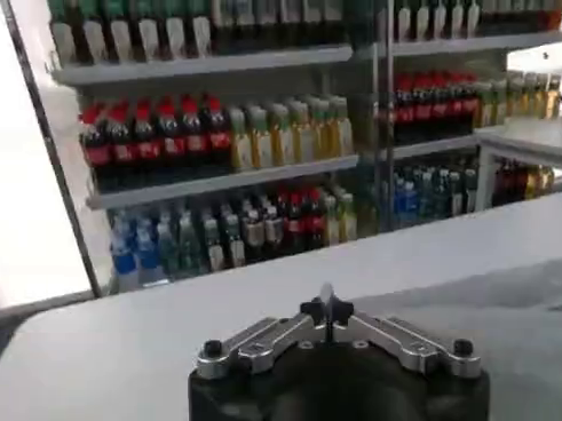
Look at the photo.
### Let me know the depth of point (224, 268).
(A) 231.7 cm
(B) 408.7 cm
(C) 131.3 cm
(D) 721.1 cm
C

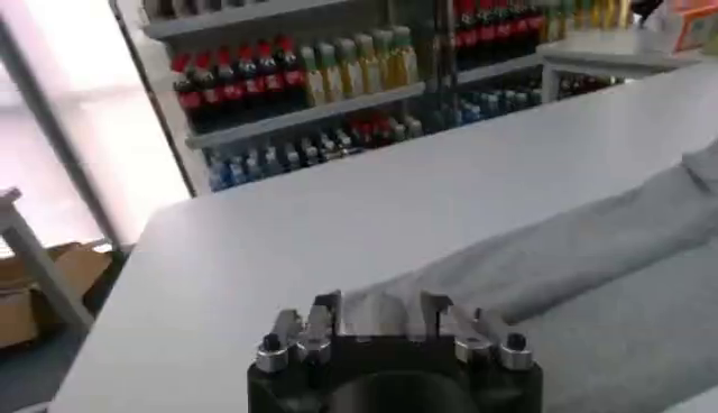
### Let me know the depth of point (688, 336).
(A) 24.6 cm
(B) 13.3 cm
A

